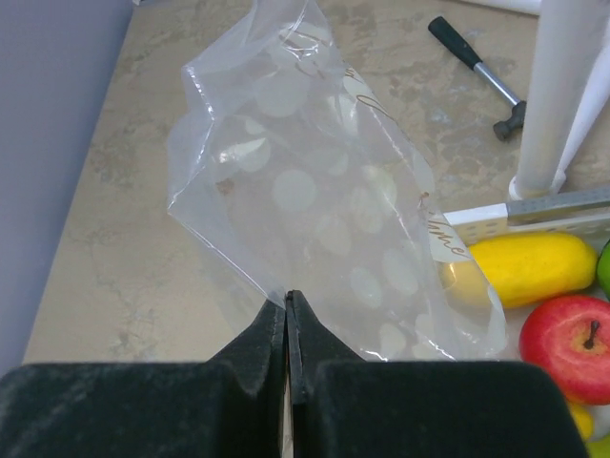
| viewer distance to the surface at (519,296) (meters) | 0.316 |
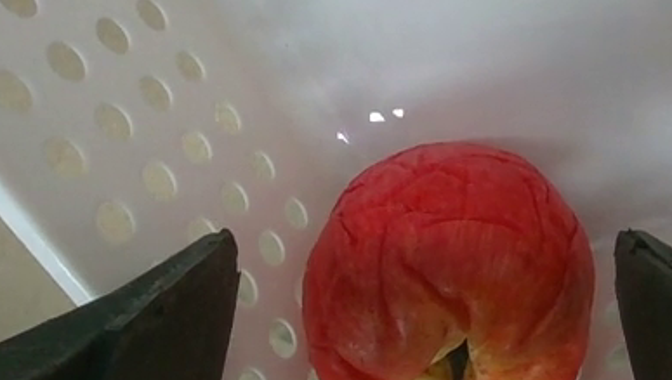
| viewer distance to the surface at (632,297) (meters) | 0.134 |
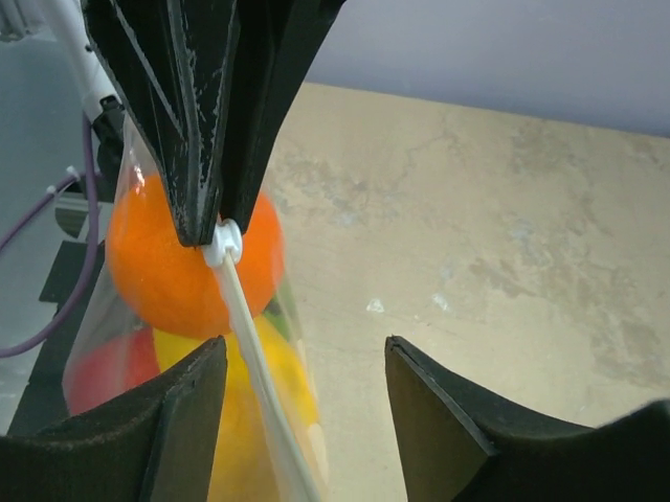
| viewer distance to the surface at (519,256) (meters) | 0.524 |
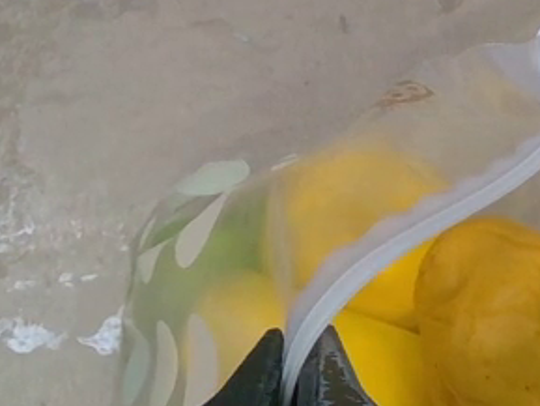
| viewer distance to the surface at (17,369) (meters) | 0.368 |
